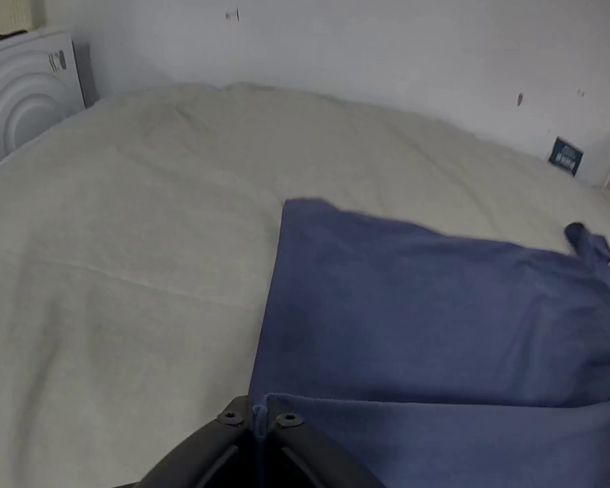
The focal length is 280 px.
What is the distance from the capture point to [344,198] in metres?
0.314

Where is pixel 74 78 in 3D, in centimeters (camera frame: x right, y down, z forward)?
(-80.5, -64.8, 69.4)

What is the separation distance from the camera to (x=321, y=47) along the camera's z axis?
754 millimetres

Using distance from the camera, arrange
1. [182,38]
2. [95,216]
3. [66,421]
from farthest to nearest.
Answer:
[182,38] → [95,216] → [66,421]

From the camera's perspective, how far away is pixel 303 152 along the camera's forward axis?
1.307ft

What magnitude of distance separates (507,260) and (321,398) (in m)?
0.259

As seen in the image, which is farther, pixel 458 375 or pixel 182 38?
pixel 182 38

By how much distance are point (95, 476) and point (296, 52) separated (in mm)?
1007

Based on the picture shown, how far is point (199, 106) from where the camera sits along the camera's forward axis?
0.573 meters

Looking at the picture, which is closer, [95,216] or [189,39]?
[95,216]

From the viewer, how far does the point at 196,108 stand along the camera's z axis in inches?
22.03

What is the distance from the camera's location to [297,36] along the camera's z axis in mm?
738

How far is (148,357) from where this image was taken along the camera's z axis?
15.3 cm

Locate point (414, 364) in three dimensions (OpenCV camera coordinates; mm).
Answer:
(76, 79, 173)

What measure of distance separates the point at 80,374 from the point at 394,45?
3.304 feet

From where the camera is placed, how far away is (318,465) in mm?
58

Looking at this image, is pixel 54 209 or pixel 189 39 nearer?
pixel 54 209

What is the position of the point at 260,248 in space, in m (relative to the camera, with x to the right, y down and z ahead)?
(-0.037, 0.004, 0.237)

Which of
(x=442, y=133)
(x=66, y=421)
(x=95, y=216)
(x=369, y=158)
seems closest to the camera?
(x=66, y=421)

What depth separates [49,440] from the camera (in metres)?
0.094

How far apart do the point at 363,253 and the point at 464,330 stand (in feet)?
0.346

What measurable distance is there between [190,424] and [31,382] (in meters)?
0.128

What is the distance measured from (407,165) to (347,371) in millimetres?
355
